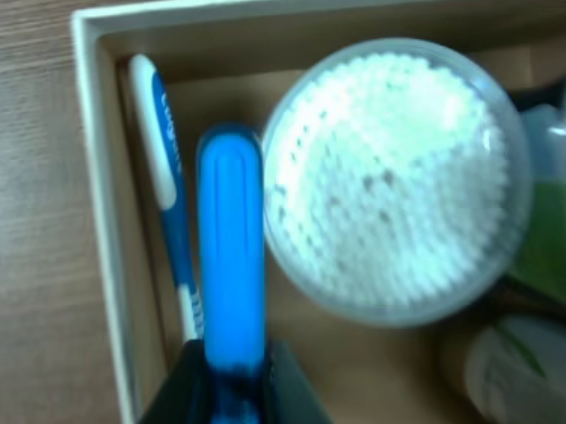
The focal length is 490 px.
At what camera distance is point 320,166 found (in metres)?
0.138

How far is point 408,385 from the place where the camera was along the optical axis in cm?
23.9

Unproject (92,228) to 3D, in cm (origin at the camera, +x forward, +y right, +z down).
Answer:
(20.8, -8.3, 0.7)

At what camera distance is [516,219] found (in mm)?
147

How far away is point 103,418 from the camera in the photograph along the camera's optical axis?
218mm

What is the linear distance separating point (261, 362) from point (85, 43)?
79mm

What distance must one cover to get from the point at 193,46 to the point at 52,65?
93mm

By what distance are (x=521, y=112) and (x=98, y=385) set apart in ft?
0.648

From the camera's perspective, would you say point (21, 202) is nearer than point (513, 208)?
No

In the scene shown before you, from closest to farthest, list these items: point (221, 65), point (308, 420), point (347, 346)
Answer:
1. point (308, 420)
2. point (221, 65)
3. point (347, 346)

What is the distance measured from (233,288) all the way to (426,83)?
0.295 ft

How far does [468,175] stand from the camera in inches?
5.66

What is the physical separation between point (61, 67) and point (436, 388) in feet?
0.739

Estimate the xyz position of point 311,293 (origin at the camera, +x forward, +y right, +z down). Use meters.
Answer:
(0.145, 0.008, 0.024)

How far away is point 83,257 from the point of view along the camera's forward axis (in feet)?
0.686

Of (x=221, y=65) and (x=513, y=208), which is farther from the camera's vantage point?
(x=221, y=65)

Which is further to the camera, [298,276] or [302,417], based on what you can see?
[298,276]

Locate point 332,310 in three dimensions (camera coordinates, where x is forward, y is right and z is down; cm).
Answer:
(14.5, 1.4, 2.8)

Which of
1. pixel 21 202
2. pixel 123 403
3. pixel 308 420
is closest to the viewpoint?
pixel 308 420

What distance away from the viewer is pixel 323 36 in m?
0.154

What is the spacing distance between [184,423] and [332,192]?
0.284 ft

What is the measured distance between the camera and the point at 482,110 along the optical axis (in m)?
0.142

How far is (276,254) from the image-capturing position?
0.142 meters
